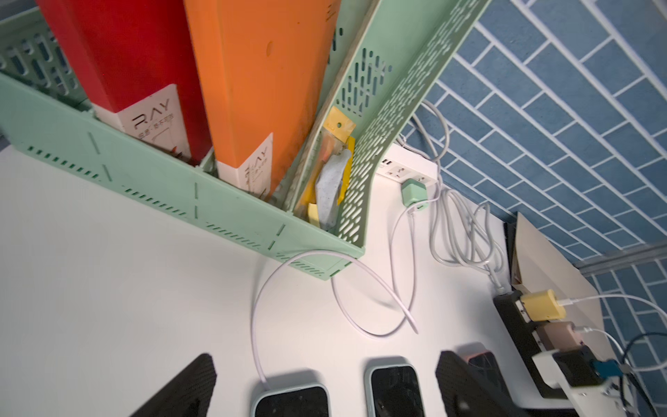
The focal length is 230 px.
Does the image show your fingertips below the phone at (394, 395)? no
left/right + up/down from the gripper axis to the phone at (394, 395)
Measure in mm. right by 79 mm / down by 197 mm
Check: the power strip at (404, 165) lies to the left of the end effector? no
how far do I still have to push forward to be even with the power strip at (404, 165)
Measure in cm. about 34.7 cm
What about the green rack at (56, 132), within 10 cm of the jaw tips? no
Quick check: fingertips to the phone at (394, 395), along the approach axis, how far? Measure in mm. about 92 mm
